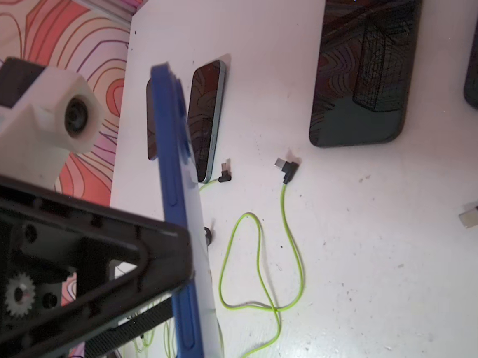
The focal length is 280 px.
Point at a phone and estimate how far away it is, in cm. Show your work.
Pixel: (373, 4)
Edge pixels: (319, 53), (412, 64)
Size in pixels = √((412 − 319)² + (64 − 53)²) = 94 px
True size ≈ 7.7 cm
Distance = focal length × true size ÷ size in pixels = 280 × 7.7 ÷ 94 = 22.9 cm
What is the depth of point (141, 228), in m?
0.090
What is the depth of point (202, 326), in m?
0.085
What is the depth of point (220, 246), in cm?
34.9
